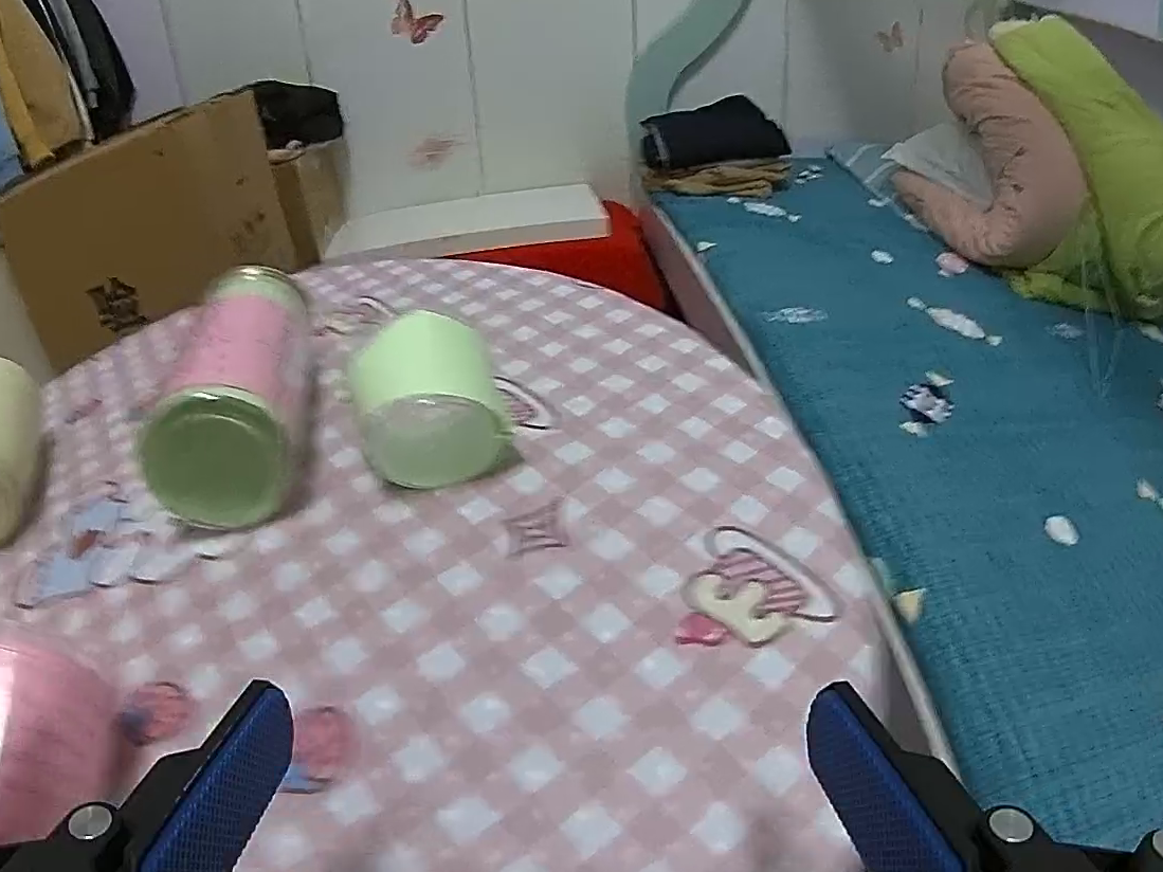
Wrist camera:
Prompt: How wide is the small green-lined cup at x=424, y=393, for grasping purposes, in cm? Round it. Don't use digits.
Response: Five centimetres

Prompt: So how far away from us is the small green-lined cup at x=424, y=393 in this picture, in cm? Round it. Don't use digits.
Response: Twenty-three centimetres

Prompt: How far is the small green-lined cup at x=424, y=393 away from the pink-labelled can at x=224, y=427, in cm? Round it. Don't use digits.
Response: Eight centimetres

